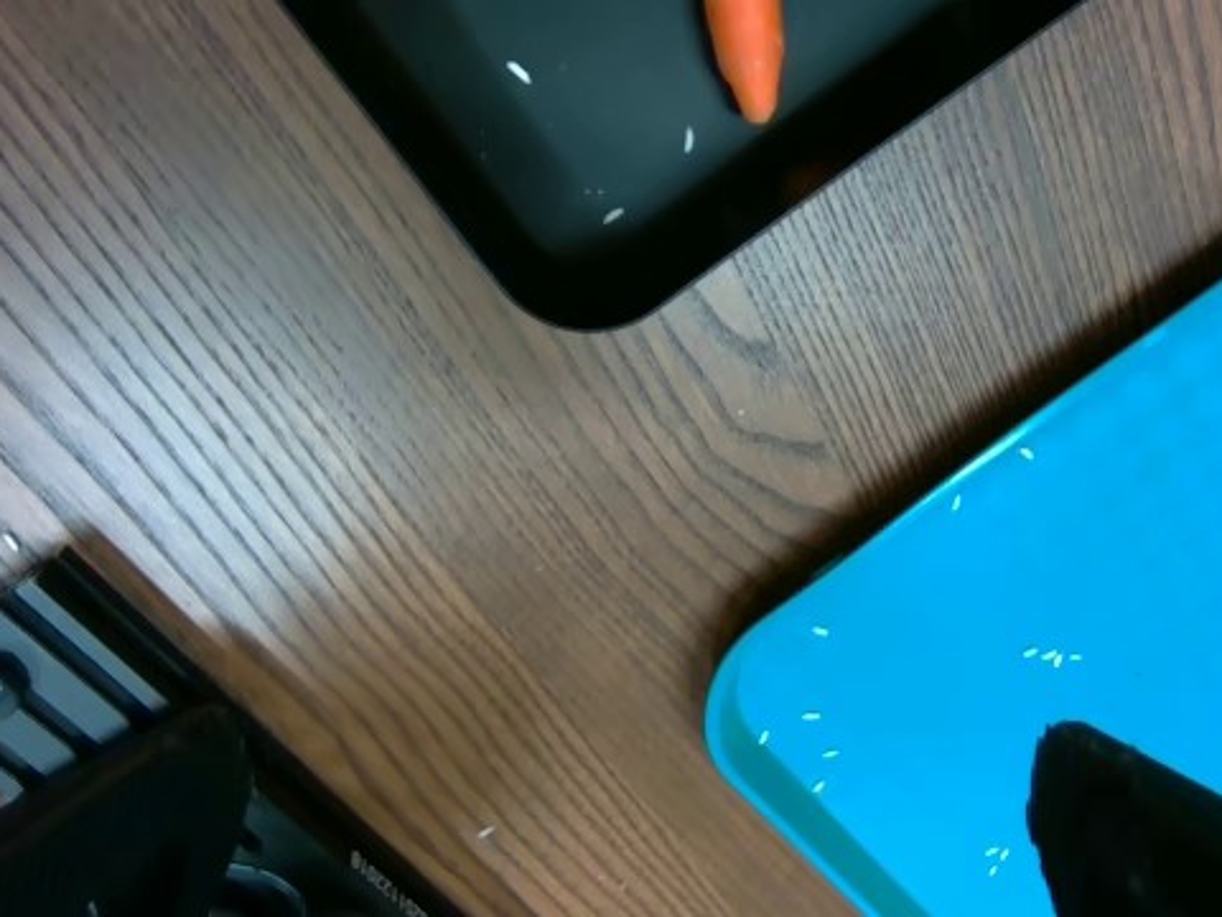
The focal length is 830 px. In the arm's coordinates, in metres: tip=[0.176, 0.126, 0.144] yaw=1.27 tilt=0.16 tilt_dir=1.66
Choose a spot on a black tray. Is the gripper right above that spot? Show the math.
Black tray: at (540, 154)
Going straight down, the gripper lands at: (558, 371)
Gap right in the picture ≈ -0.004 m
Gap up in the picture ≈ 0.059 m
Picture right, in the arm's axes = (cos(yaw), sin(yaw)) = (cos(1.27), sin(1.27)) = (0.296, 0.955)
Picture up, in the arm's axes = (-sin(yaw), cos(yaw)) = (-0.955, 0.296)
Move = gap right × picture right + gap up × picture up = -0.004 × (0.296, 0.955) + 0.059 × (-0.955, 0.296) = (-0.058, 0.014) m
New position = tip + move = (0.176, 0.126) + (-0.058, 0.014) = (0.118, 0.140) m
Length of the move = √((-0.058)² + 0.014²) = 0.060 m
Lined up (within 0.02 m)? 0.060 ≥ 0.02, so no
